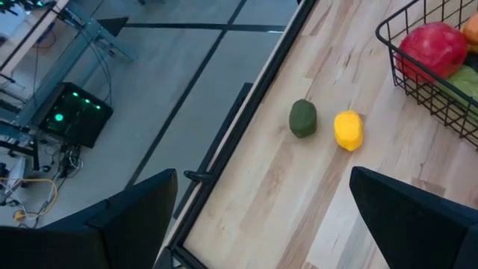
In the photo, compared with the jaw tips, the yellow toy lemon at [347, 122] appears higher.
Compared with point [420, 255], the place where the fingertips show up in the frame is higher.
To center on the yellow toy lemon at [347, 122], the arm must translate right.
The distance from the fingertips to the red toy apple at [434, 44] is 392 mm.
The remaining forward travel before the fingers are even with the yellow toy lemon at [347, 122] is 289 mm.
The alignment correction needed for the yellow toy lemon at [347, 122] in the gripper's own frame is 165 mm to the right and 58 mm down.
